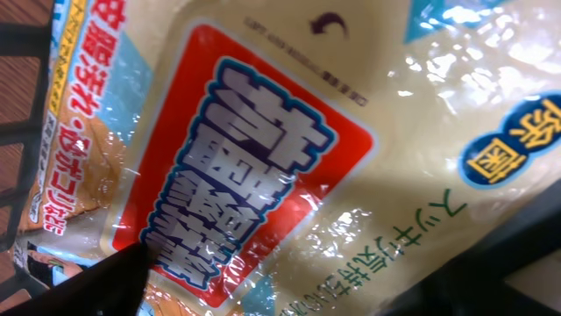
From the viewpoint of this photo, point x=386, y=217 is 66 mm away.
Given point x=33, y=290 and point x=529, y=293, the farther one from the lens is point x=33, y=290.
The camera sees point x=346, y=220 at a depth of 69 mm.
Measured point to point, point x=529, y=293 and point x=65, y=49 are 126 mm apart.
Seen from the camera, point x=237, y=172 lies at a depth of 70 mm.
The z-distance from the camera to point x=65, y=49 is 64 mm.
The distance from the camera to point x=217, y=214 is 79 mm.
